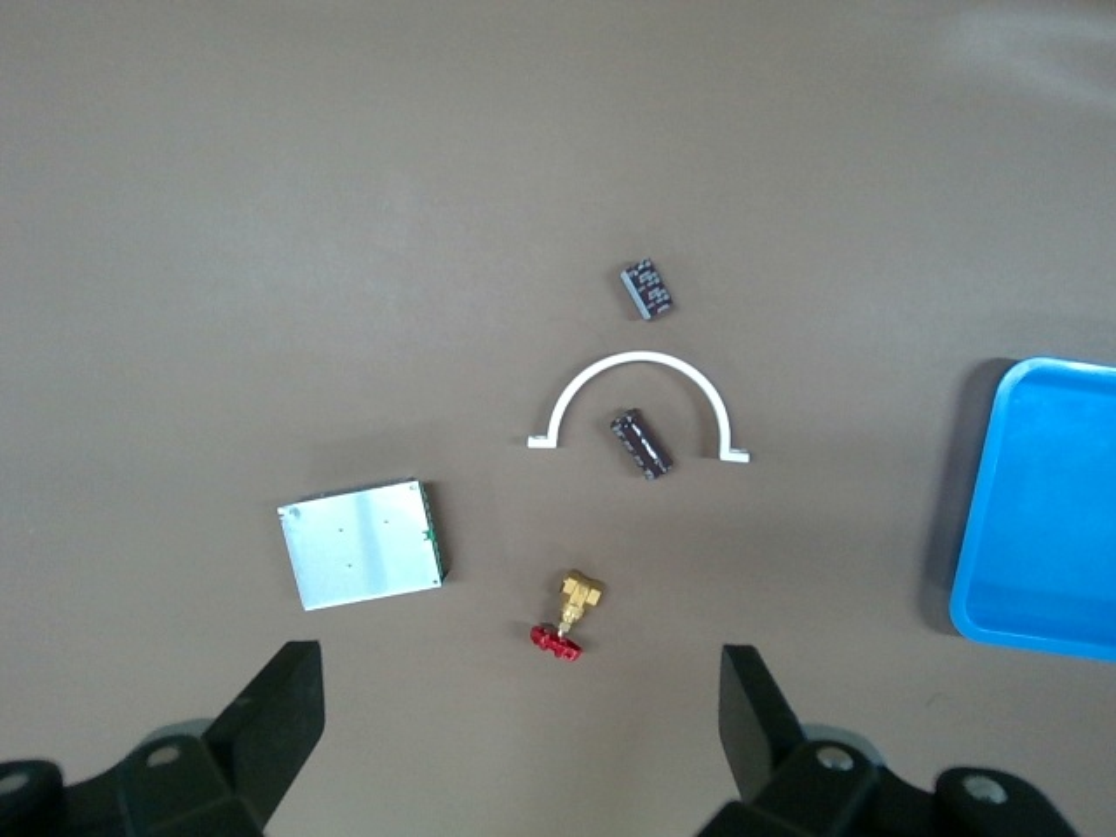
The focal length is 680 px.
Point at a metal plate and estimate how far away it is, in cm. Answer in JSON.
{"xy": [361, 544], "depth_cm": 60.1}
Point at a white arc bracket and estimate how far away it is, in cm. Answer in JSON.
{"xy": [729, 454], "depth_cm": 60.1}
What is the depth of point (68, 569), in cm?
64.6
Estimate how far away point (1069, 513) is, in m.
0.625
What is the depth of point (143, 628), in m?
0.652
